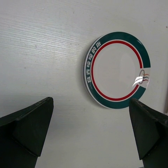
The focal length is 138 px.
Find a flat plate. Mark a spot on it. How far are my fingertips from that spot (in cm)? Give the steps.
Where the fingertips would meet: pixel (90, 100), depth ~ 14.9 cm
Flat plate: pixel (117, 70), depth ~ 36.2 cm
Ahead = object depth - fingertip depth = 36.2 - 14.9 = 21.3 cm
Right of the fingertips ~ 6.3 cm
Down from the fingertips ~ -5.7 cm
Straight-line distance = sqrt(ahead**2 + right**2 + down**2) = sqrt(21.3**2 + 6.3**2 + (-5.7)**2) = 22.9 cm
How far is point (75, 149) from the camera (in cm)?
36.3
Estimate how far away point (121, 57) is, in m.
0.363
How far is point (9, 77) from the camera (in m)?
0.284
